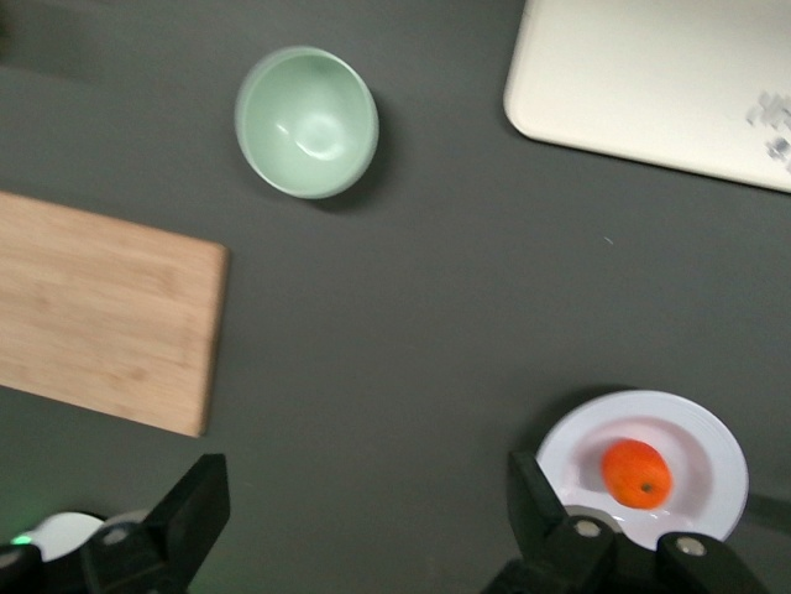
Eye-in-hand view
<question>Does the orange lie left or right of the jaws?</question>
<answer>Right, as far as I can tell.</answer>
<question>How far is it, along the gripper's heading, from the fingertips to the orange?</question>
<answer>31.4 centimeters more.</answer>
